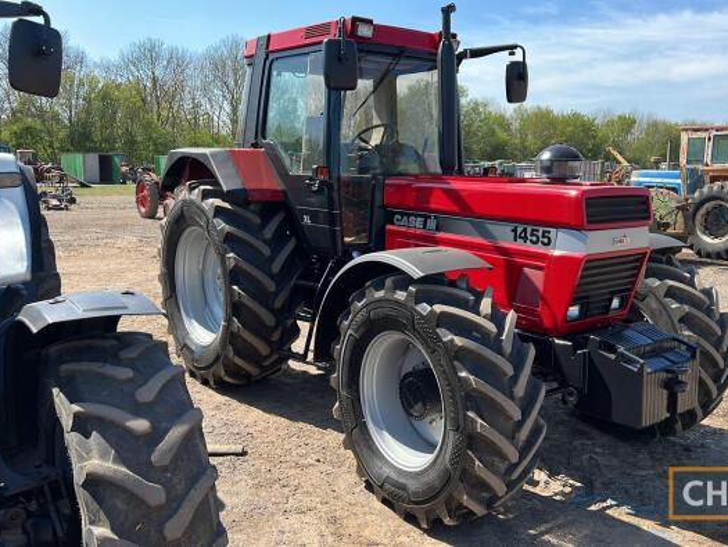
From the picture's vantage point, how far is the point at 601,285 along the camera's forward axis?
395 centimetres

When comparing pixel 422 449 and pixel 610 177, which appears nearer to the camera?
pixel 422 449

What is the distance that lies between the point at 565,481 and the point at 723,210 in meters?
10.4

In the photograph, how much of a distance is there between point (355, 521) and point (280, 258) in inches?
83.5

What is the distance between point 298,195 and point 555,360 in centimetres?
231

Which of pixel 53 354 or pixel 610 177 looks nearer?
pixel 53 354

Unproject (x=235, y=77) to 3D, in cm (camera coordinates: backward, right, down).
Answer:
(-4872, -849, -1297)

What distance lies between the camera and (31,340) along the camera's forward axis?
2.49 metres

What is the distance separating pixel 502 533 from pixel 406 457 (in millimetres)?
631

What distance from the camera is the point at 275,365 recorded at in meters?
5.39

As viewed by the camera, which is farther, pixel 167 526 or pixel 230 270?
pixel 230 270

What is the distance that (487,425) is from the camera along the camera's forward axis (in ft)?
10.5

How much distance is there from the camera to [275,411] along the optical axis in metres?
5.18

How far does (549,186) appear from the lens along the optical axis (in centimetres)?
387

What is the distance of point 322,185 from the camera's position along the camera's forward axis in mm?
4945

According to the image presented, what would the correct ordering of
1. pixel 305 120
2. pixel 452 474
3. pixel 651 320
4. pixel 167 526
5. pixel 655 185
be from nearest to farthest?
pixel 167 526, pixel 452 474, pixel 651 320, pixel 305 120, pixel 655 185

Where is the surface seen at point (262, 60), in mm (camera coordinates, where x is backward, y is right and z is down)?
(-5582, -765, -1616)

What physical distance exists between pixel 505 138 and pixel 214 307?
54.4 metres

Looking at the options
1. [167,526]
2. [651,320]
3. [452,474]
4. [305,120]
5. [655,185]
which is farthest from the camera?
[655,185]

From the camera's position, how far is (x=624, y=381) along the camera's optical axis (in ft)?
11.7

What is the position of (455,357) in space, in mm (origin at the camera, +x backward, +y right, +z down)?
(-3316, 420, 385)

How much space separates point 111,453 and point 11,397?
0.61m

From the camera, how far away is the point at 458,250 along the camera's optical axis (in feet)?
13.0
